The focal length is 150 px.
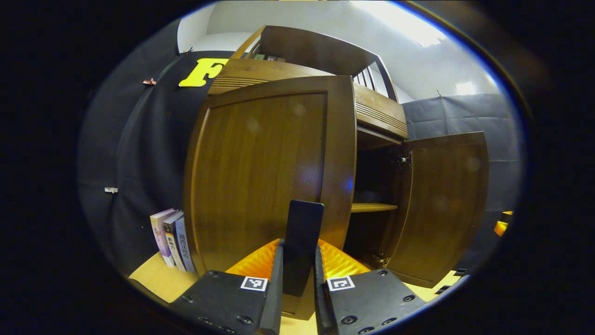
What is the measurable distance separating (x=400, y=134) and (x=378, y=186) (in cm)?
23.7

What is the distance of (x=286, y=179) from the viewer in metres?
0.169

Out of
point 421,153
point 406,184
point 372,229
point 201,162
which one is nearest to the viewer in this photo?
point 201,162

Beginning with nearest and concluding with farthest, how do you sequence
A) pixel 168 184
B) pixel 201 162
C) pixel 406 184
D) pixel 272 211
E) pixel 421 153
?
pixel 272 211, pixel 201 162, pixel 421 153, pixel 406 184, pixel 168 184

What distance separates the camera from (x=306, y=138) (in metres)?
0.169

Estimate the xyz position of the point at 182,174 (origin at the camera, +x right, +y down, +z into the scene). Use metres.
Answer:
(-0.599, 0.029, 0.614)

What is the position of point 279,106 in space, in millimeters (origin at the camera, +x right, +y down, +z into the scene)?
(-24, -96, 185)

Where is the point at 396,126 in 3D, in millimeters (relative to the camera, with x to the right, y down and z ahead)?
(316, -155, 377)

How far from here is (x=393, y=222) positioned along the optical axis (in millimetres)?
388

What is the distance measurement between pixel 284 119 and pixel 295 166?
0.234ft

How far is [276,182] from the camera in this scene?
17.2 cm

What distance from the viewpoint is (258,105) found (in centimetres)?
19.4

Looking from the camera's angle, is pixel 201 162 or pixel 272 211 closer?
pixel 272 211

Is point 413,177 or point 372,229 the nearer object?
point 413,177

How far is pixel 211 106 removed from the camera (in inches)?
9.15

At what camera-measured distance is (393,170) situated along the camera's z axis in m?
0.436

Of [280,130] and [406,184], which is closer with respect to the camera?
[280,130]

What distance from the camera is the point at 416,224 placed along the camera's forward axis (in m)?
0.296

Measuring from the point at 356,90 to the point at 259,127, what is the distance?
1.126 feet

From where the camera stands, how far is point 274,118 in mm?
184

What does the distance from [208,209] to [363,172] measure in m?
0.594

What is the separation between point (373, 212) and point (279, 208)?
0.479 meters

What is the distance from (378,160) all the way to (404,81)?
2.932 meters
